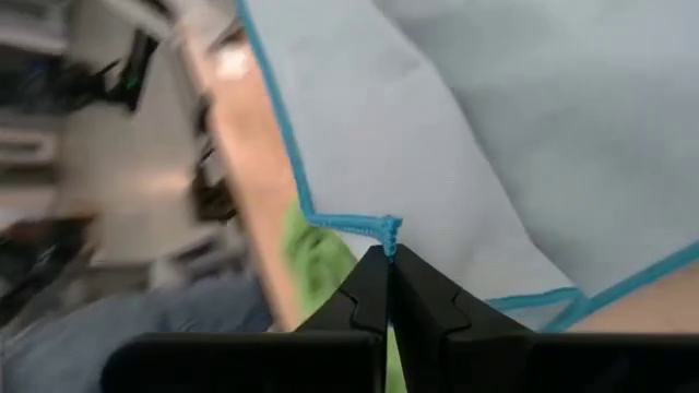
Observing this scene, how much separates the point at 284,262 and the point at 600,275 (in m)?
0.278

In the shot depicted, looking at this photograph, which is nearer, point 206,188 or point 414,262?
point 414,262

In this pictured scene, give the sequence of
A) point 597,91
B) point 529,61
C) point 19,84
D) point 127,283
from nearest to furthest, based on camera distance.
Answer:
1. point 597,91
2. point 529,61
3. point 19,84
4. point 127,283

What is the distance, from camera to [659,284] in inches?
6.10

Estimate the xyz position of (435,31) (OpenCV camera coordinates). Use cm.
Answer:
(5.6, -11.1, 23.4)

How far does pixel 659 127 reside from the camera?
154 mm

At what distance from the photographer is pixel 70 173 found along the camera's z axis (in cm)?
464.1

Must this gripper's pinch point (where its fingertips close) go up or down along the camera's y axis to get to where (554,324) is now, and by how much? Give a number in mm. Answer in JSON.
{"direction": "down", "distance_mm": 41}

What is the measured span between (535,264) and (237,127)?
1.228 feet

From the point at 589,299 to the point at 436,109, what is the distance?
0.119 meters

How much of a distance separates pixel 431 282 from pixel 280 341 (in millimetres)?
50

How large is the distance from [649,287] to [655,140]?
0.066 meters

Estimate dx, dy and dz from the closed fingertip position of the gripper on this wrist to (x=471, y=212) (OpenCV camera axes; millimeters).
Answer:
(46, -12, 57)

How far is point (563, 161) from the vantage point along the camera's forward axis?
0.592ft

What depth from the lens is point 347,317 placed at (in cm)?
6.2

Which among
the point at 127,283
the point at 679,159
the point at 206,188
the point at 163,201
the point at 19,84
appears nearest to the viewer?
the point at 679,159

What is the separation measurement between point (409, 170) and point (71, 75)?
78.0 centimetres

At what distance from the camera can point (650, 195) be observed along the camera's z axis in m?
0.157

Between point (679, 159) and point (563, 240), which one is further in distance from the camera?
point (563, 240)

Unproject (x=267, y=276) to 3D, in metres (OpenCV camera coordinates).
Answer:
(-0.094, 0.088, 0.395)

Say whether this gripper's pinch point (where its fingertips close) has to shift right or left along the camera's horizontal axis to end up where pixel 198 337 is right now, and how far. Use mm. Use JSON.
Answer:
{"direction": "left", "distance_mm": 26}

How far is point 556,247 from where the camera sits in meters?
0.182

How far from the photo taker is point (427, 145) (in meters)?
0.175

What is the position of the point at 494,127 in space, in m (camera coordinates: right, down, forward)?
(0.084, -0.042, 0.206)

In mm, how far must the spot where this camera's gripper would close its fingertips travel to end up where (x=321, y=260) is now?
180

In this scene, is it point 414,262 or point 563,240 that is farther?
point 563,240

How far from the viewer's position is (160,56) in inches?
25.73
